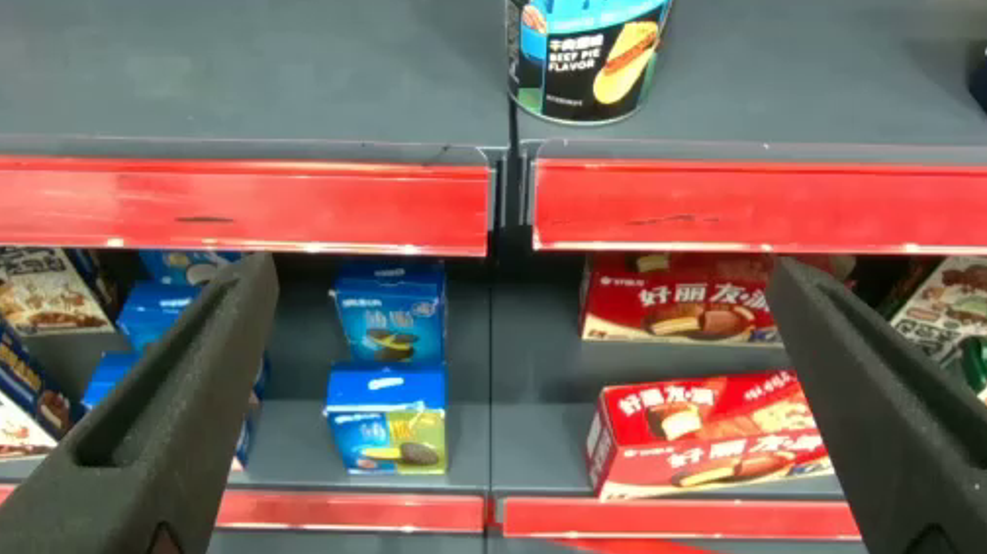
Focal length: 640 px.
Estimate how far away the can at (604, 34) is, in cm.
28.2
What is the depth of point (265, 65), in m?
0.318
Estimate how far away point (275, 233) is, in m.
0.297
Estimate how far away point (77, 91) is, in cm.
29.8
